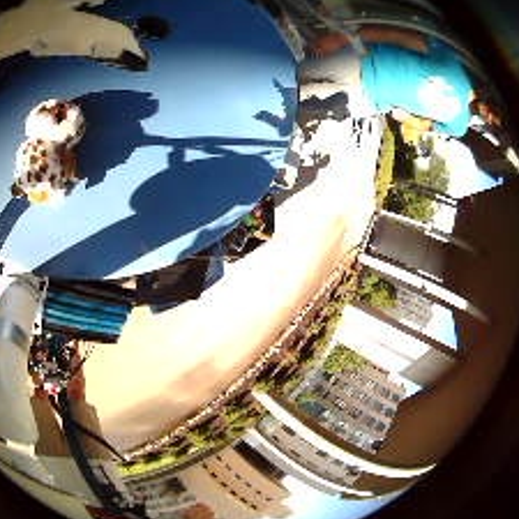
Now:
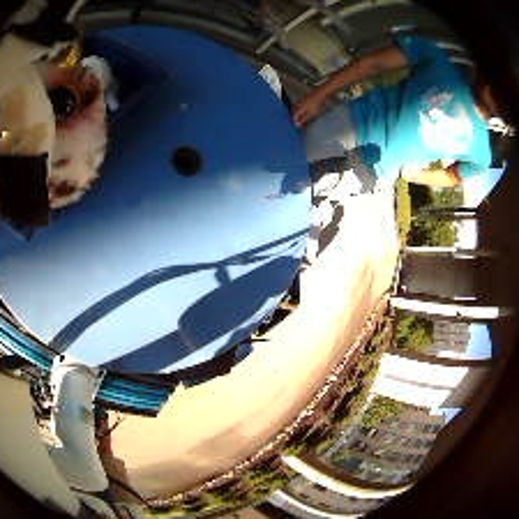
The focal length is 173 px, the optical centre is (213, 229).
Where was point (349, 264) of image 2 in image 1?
[324, 209]
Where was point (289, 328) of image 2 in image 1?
[261, 262]
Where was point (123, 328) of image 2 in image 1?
[62, 213]
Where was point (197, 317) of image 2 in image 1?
[154, 204]
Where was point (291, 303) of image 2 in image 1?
[265, 232]
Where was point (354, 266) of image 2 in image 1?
[328, 213]
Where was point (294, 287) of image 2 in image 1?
[267, 213]
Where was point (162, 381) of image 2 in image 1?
[119, 295]
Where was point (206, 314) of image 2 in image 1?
[165, 202]
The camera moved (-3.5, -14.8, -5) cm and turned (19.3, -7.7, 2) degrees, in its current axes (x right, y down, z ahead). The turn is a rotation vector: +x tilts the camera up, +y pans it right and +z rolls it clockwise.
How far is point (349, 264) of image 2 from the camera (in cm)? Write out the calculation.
In image 1: (324, 209)
Lens distortion: too large to triangulate
Estimated depth ≈ 255.0 cm
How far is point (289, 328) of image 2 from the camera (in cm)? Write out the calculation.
In image 1: (261, 262)
Lens distortion: too large to triangulate
Estimated depth ≈ 175.5 cm
